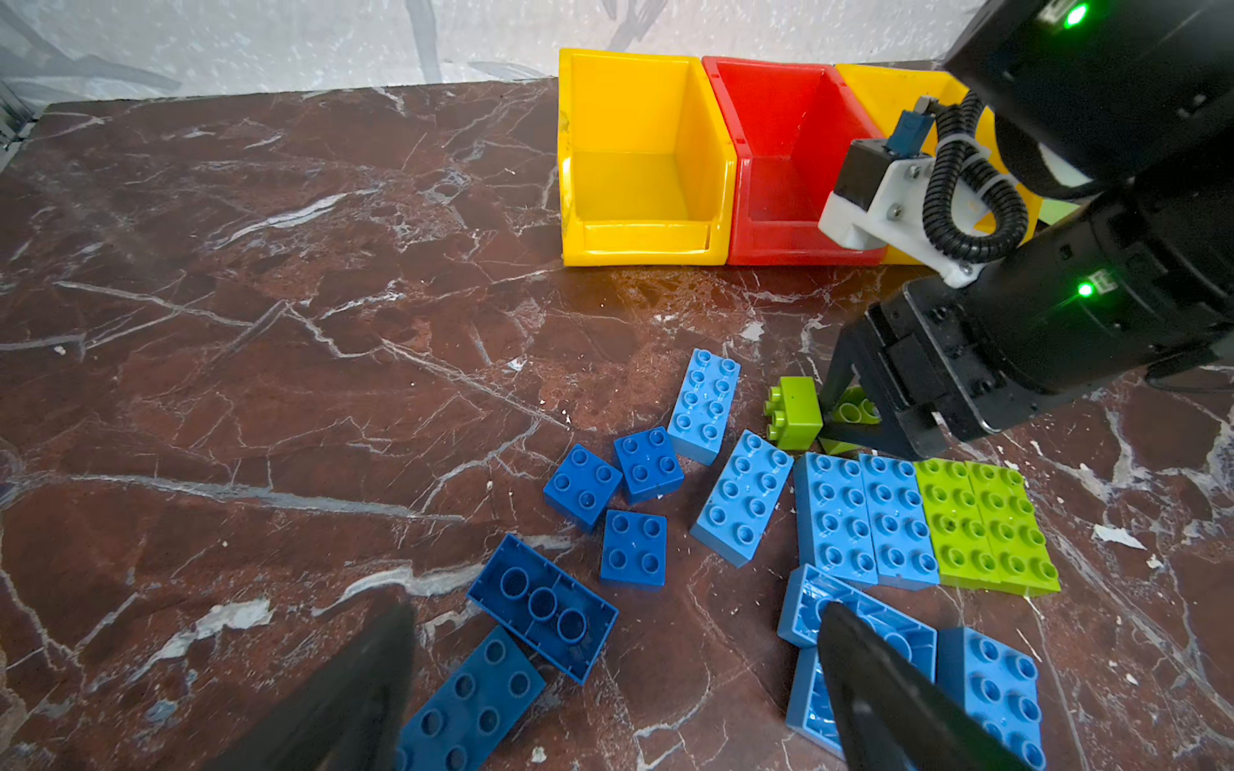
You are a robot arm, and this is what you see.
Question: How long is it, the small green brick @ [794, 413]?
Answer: Approx. 4 cm.

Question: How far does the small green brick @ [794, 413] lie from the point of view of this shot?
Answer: Approx. 25 cm.

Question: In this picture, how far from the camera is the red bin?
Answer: Approx. 41 cm.

